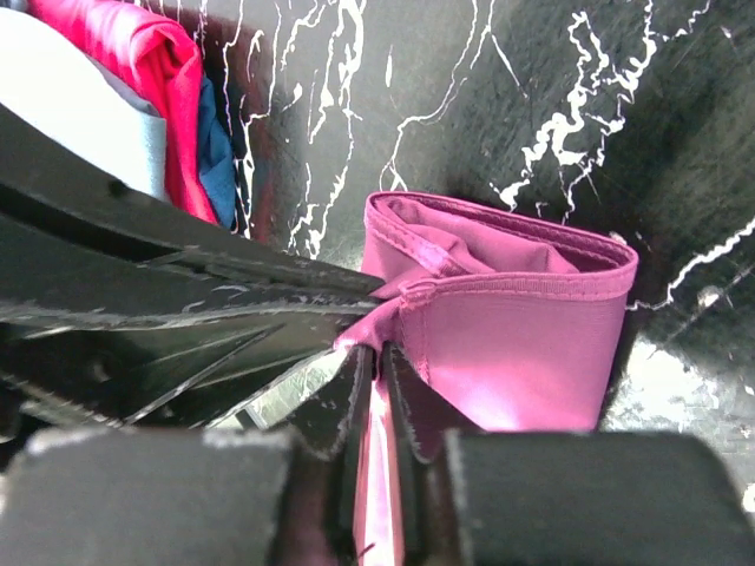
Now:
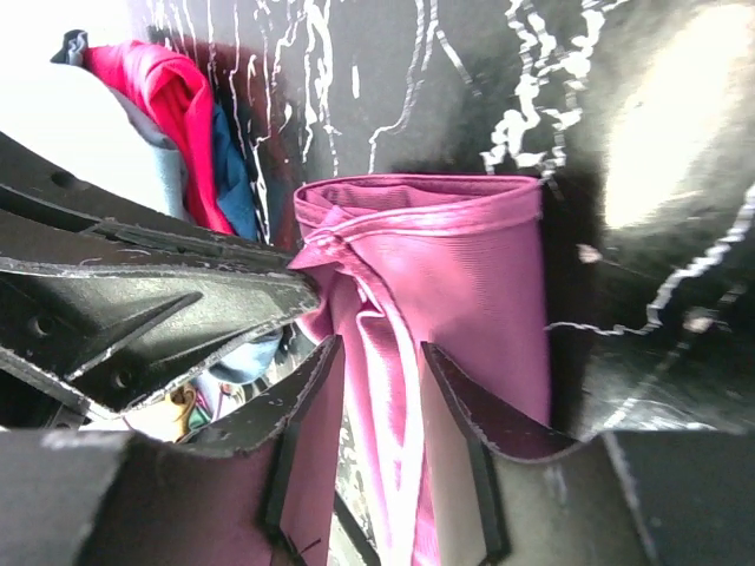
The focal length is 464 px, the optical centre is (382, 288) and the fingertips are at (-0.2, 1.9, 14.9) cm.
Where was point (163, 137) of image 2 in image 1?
[146, 103]
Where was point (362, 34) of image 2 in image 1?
[404, 27]
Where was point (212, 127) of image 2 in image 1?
[199, 99]
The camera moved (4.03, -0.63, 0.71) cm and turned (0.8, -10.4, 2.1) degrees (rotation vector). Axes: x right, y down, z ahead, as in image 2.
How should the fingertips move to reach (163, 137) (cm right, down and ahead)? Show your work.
Match in image 1: (146, 103)
Lens distortion: small
With the camera's turn undone = (146, 103) rotated by (-0.8, 10.4, -2.1) degrees = (239, 130)
Shift in x = 239 − 163 = 76 px
Pixels from centre = 239 − 382 = -143 px
Depth = (focal length × move right − pixels from centre × move ahead) / shift = (464 × 4.03 − (-143) × 0.71) / 76 = (1869.92 − (-101.53)) / 76 = 1971.45 / 76 = 25.9 cm
Right of the camera ≈ -12.4 cm
Down from the camera ≈ -8.5 cm
Offset = (right, down, depth) − fingertips = (-12.4, -8.5, 25.9) − (-0.2, 1.9, 14.9) = (-12.2, -10.4, 11.0) cm
Between the fingers? no
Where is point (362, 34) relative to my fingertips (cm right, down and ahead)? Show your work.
Match in image 1: (404, 27)
Lens distortion: small
With the camera's turn undone = (404, 27) rotated by (-0.8, 10.4, -2.1) degrees = (480, 27)
Shift in x = 480 − 362 = 118 px
Pixels from centre = 480 − 382 = 98 px
Depth = (focal length × move right − pixels from centre × move ahead) / shift = (464 × 4.03 − 98 × 0.71) / 118 = (1869.92 − 69.58) / 118 = 1800.34 / 118 = 15.3 cm
Right of the camera = (x − centre x) × depth / focal length = (362 − 382) × 15.3 / 464 = -0.7 cm
Down from the camera = (y − centre y) × depth / focal length = (34 − 288) × 15.3 / 464 = -8.4 cm
Offset = (right, down, depth) − fingertips = (-0.7, -8.4, 15.3) − (-0.2, 1.9, 14.9) = (-0.5, -10.3, 0.4) cm
Between the fingers? no
